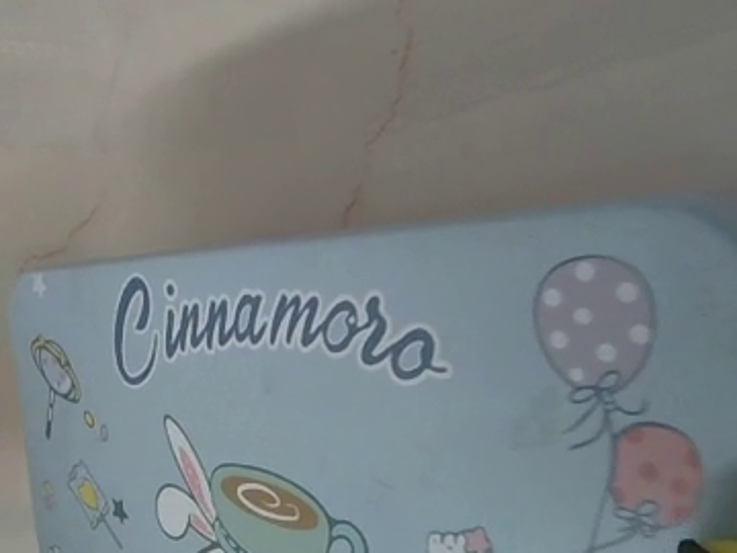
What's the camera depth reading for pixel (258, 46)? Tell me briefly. From the viewpoint of this photo, pixel (258, 46) is 0.236m away.
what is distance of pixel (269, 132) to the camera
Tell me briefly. Pixel (269, 132) has a depth from the camera of 0.238m.
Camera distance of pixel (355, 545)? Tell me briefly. Measured from the camera, pixel (355, 545) is 0.133m away.
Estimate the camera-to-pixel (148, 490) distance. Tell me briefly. The range from the camera to pixel (148, 490) is 0.168m.
